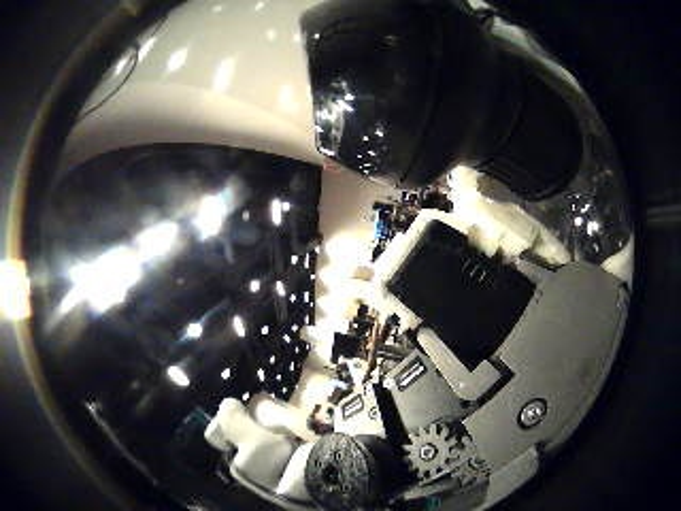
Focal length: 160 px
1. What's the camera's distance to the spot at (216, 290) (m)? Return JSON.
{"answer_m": 2.821}
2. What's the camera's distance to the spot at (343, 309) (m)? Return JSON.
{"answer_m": 6.130}
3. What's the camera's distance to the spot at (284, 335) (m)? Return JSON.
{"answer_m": 5.373}
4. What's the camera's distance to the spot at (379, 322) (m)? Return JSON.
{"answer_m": 1.865}
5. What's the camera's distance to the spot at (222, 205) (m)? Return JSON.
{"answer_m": 2.662}
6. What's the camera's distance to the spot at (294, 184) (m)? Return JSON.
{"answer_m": 4.545}
